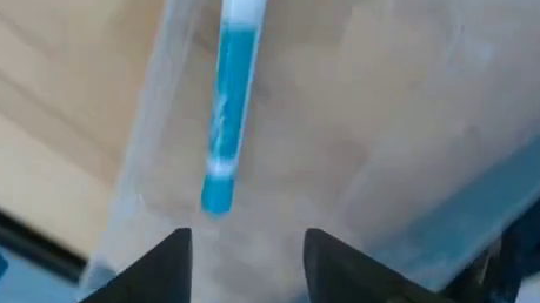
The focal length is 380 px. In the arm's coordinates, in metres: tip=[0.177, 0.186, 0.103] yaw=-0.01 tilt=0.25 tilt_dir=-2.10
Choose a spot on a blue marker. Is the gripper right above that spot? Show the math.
Blue marker: pixel (230, 98)
Going straight down, the gripper lands at: (265, 102)
Gap right in the picture ≈ -0.016 m
Gap up in the picture ≈ 0.011 m
Picture right, in the arm's axes = (cos(yaw), sin(yaw)) = (cos(-0.01), sin(-0.01)) = (1.000, -0.010)
Picture up, in the arm's axes = (-sin(yaw), cos(yaw)) = (0.010, 1.000)
Move = gap right × picture right + gap up × picture up = -0.016 × (1.000, -0.010) + 0.011 × (0.010, 1.000) = (-0.016, 0.011) m
New position = tip + move = (0.177, 0.186) + (-0.016, 0.011) = (0.161, 0.197) m
Distance to move = √((-0.016)² + 0.011²) = 0.019 m
Lined up (within 0.02 m)? 0.019 < 0.02, so yes
